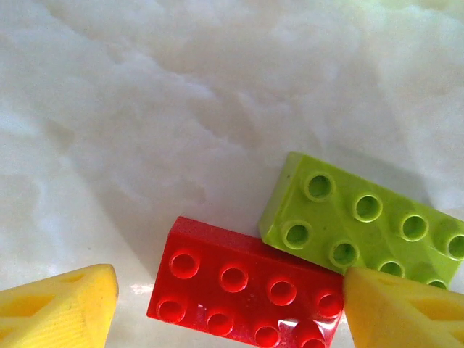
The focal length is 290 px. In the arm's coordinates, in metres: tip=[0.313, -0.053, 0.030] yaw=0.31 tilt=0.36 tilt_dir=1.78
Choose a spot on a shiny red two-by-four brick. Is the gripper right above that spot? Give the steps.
Shiny red two-by-four brick: pixel (250, 290)
Where the gripper would land: (229, 280)
Error right in the image ≈ 0.007 m
Error up in the image ≈ -0.002 m
Image right, in the arm's axes = (cos(yaw), sin(yaw)) = (cos(0.31), sin(0.31)) = (0.952, 0.305)
Image up, in the arm's axes = (-sin(yaw), cos(yaw)) = (-0.305, 0.952)
Move = error right × image right + error up × image up = 0.007 × (0.952, 0.305) + (-0.002) × (-0.305, 0.952) = (0.007, 0.000) m
New position = tip + move = (0.313, -0.053) + (0.007, 0.000) = (0.320, -0.053) m
Distance to move = √(0.007² + 0.000²) = 0.007 m
Lined up (within 0.02 m)? 0.007 < 0.02, so yes
